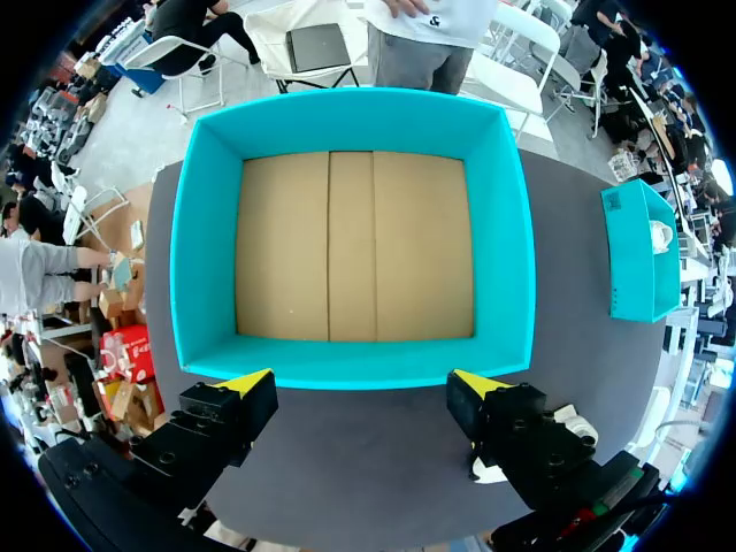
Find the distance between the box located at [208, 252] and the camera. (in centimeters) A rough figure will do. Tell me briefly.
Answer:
The range from the camera to the box located at [208, 252] is 26 centimeters.
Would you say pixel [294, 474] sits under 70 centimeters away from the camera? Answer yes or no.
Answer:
yes
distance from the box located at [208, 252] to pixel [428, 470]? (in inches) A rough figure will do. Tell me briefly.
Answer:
Going straight from the box located at [208, 252] to pixel [428, 470] covers 20 inches.
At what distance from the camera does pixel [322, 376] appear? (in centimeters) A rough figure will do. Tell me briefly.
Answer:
Relative to the camera, pixel [322, 376] sits at a depth of 21 centimeters.
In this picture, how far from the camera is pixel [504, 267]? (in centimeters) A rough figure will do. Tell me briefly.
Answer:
Pixel [504, 267] appears at a camera distance of 25 centimeters.
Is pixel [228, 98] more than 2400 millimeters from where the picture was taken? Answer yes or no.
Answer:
no
